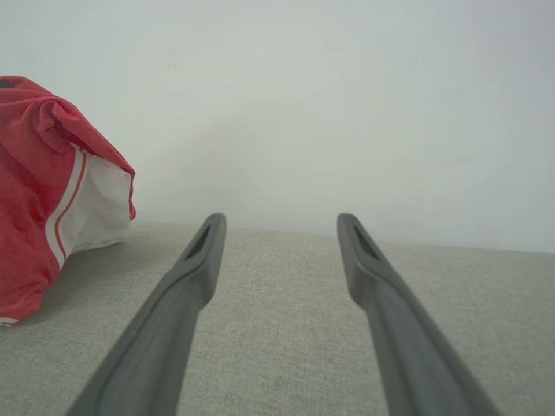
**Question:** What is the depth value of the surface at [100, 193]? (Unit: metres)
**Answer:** It's about 0.302 metres away.

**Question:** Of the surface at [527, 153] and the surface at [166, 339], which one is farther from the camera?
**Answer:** The surface at [527, 153] is deeper.

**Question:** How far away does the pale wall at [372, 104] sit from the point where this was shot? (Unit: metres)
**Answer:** It's 0.493 metres away.

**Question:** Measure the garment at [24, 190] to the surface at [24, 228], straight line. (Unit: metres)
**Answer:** roughly 0.035 metres

